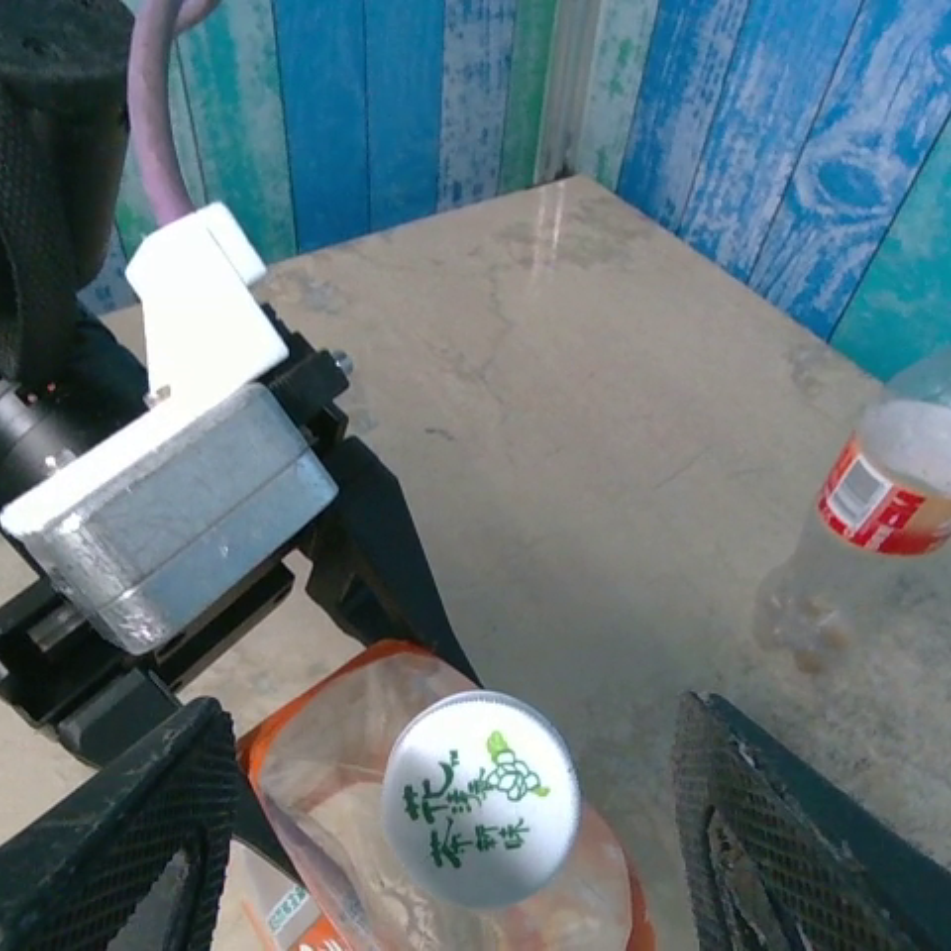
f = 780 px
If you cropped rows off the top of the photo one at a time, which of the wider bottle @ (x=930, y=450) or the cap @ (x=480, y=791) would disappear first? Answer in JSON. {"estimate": "the wider bottle"}
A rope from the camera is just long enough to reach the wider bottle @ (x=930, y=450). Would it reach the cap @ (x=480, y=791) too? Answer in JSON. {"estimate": "yes"}
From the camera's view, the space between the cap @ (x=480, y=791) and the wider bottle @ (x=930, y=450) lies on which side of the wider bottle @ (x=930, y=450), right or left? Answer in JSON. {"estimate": "left"}
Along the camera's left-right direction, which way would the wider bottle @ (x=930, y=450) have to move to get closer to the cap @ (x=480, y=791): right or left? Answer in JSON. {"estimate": "left"}
